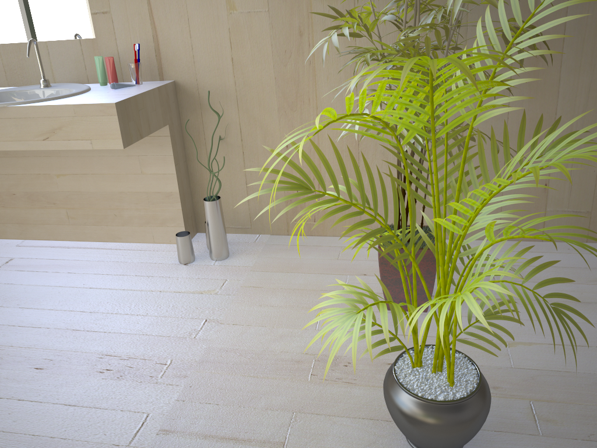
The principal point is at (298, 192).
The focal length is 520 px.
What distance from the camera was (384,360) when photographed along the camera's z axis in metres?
1.63

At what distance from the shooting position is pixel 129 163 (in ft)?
7.97

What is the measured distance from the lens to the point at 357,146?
7.62 ft

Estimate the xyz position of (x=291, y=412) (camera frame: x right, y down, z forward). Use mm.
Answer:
(-20, 615, 1450)

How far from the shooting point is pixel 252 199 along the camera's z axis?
8.27 ft

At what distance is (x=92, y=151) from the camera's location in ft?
8.02

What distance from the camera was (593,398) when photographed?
1.42 metres

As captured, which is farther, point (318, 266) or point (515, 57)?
point (318, 266)

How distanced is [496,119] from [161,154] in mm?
1484

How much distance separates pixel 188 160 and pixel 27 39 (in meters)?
0.95

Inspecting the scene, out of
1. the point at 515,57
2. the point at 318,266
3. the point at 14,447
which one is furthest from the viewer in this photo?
the point at 318,266

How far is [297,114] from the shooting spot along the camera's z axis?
7.63 ft

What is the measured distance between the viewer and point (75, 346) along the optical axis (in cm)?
181

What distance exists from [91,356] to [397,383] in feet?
3.53

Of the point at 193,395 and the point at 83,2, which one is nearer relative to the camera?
the point at 193,395

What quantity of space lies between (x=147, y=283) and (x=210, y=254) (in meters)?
0.31

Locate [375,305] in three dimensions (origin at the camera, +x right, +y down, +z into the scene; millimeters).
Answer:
(285, 420, 1918)

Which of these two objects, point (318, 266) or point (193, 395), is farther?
point (318, 266)

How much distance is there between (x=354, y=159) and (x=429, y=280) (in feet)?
2.79

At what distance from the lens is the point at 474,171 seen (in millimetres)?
1212

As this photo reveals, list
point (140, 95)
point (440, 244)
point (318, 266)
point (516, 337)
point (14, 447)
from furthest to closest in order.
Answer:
point (318, 266) → point (140, 95) → point (516, 337) → point (14, 447) → point (440, 244)

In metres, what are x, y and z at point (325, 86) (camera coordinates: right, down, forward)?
(0.12, -0.46, 2.26)

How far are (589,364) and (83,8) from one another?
243 cm
